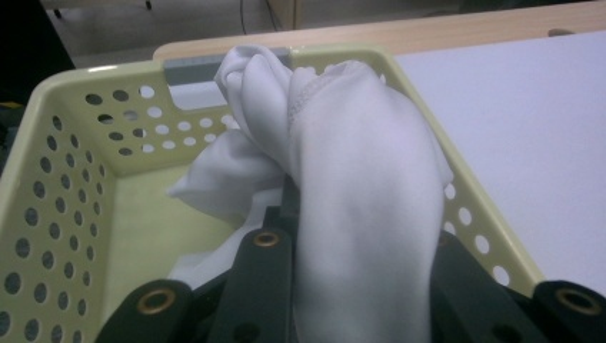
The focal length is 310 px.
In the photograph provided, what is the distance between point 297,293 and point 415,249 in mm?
29

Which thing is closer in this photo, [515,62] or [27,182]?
[27,182]

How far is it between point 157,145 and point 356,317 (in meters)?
0.199

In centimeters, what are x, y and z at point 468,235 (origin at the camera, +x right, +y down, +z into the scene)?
(8.2, 3.2, 15.3)

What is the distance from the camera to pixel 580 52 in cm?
37.3

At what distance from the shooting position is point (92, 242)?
0.182m

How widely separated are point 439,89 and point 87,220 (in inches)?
12.54

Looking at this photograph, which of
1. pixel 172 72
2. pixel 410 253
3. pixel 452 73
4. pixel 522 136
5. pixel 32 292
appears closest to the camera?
pixel 410 253

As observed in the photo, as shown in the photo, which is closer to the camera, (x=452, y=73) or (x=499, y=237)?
(x=499, y=237)

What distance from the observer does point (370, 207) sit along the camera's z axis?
0.070m

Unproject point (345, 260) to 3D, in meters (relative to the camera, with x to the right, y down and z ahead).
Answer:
(0.010, 0.020, 0.071)

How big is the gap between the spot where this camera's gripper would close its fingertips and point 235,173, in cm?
3.9

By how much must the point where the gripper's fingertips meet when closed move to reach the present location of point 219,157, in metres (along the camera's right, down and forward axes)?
(-0.045, -0.013, 0.018)

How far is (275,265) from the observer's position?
0.065 m

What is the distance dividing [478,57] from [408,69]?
0.303 feet

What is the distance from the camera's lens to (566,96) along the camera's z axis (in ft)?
1.060

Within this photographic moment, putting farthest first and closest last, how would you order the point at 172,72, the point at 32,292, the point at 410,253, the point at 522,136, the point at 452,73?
the point at 452,73, the point at 522,136, the point at 172,72, the point at 32,292, the point at 410,253

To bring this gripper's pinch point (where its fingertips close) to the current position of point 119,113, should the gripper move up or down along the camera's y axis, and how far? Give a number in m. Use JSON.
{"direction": "up", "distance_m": 0.044}

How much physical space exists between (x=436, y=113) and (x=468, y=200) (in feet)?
0.552

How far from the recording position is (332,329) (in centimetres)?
6.9

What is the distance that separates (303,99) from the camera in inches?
3.49

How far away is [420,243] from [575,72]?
42.1 centimetres

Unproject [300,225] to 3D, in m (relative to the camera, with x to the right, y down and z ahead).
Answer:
(-0.001, 0.013, 0.076)

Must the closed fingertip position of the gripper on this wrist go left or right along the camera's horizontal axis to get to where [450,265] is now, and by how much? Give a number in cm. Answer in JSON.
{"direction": "right", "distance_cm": 2.2}

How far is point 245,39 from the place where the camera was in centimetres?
38.3

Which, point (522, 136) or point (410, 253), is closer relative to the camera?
point (410, 253)

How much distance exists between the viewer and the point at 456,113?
29.7 cm
